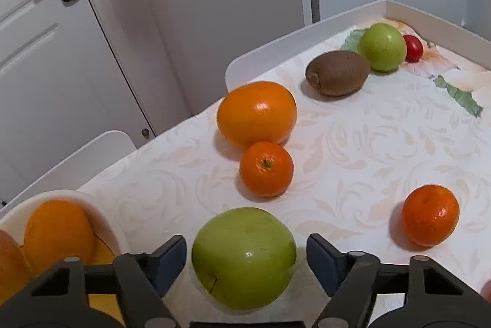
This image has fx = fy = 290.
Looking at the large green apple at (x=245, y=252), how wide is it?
~0.050 m.

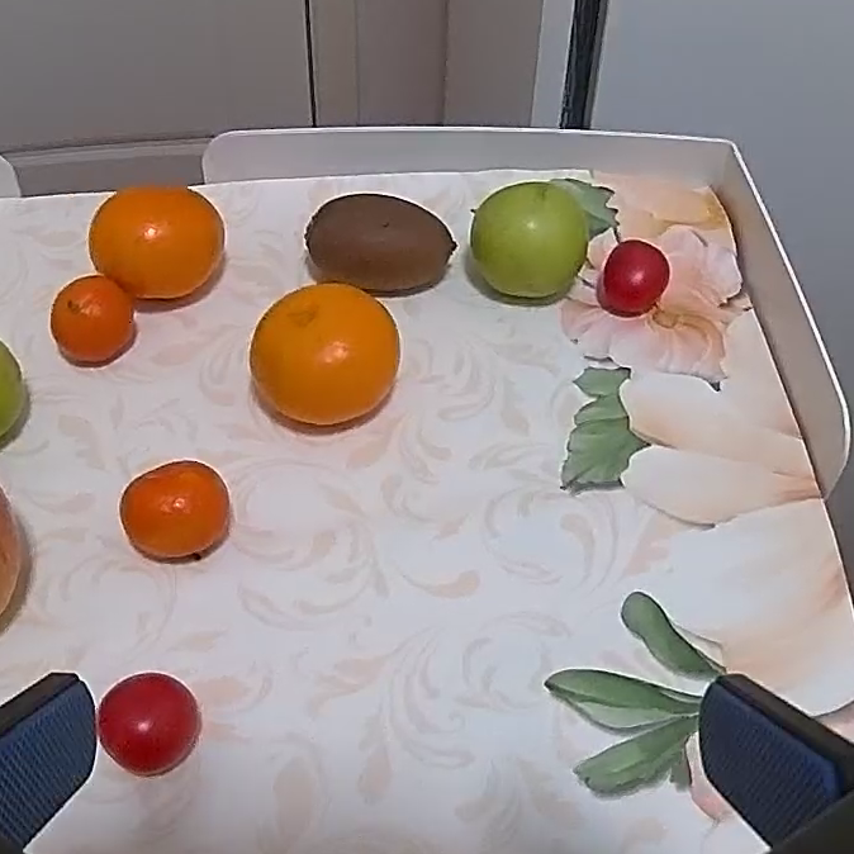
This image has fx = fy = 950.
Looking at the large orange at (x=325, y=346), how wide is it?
~0.058 m.

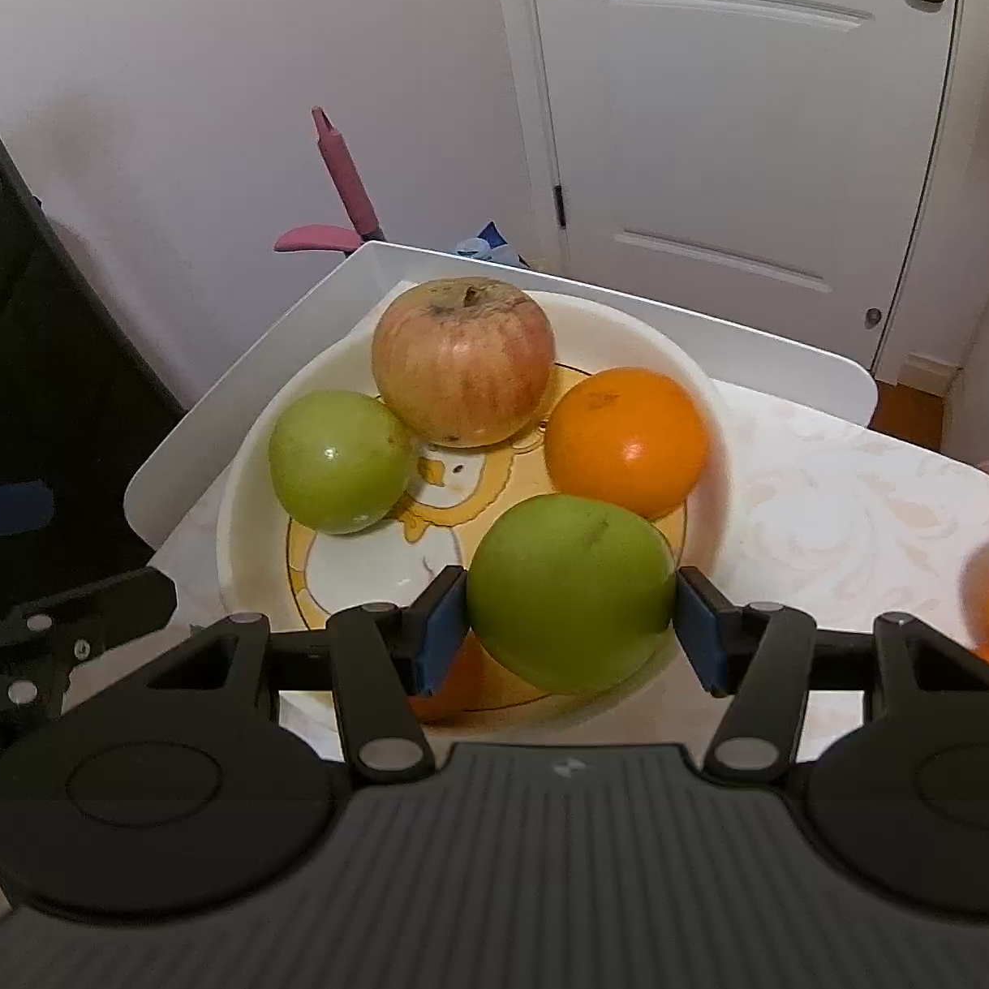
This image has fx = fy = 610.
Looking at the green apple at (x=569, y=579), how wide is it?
~0.044 m.

